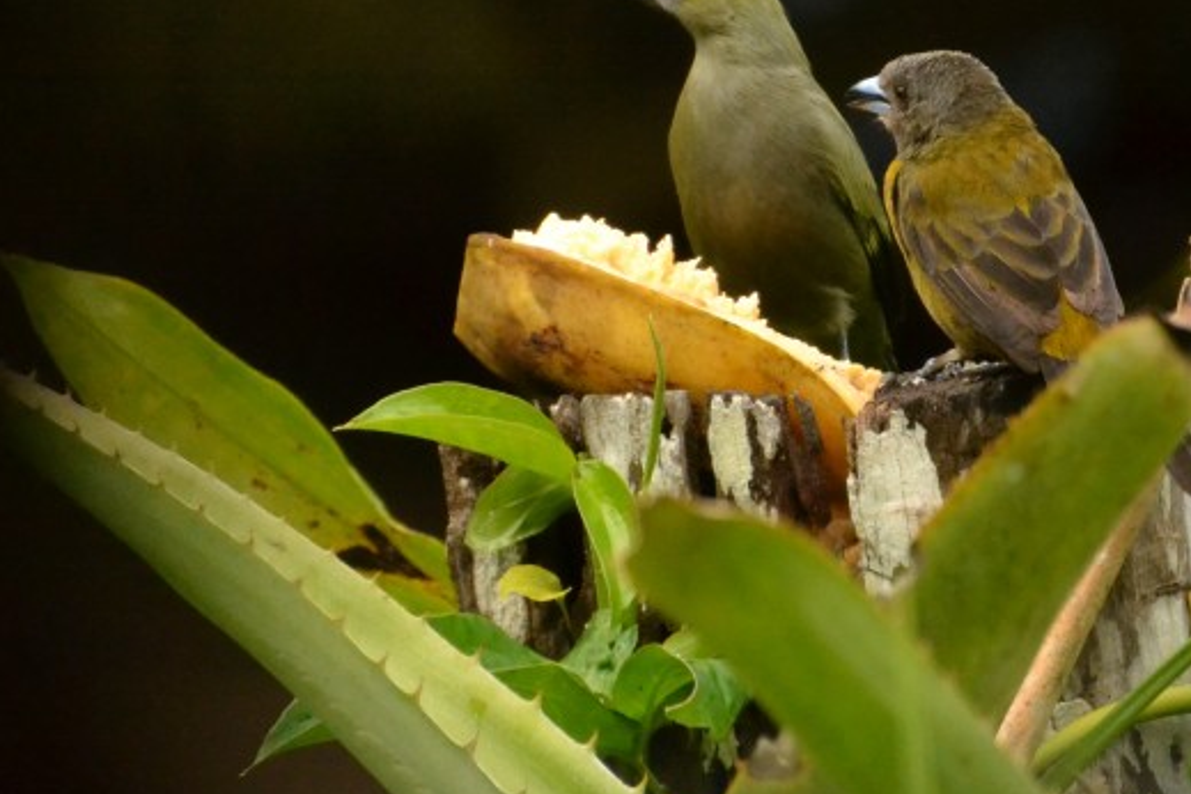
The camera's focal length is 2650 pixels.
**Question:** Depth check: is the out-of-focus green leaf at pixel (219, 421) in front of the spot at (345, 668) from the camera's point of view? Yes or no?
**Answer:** No

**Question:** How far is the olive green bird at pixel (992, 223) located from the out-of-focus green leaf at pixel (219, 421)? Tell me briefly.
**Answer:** roughly 230 mm

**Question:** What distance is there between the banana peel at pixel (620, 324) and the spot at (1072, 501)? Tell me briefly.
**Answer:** Approximately 315 mm.

